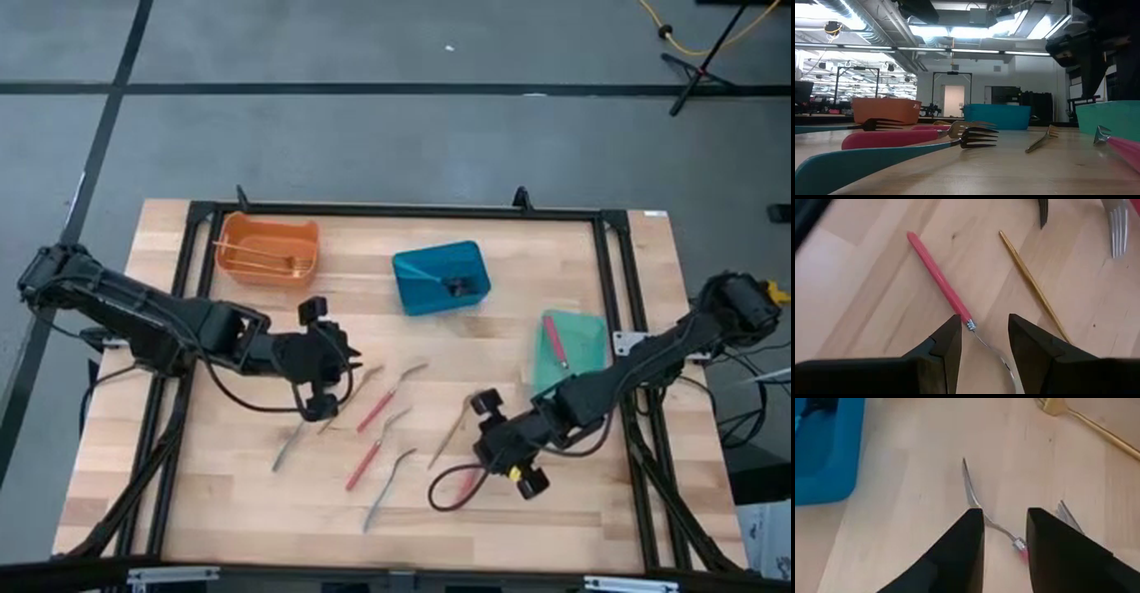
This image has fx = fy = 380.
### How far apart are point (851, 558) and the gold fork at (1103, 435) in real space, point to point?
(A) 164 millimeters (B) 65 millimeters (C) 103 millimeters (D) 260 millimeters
D

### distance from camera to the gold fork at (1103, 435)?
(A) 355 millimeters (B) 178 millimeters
A

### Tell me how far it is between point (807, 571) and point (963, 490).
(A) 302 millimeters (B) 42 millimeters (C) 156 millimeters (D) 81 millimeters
C

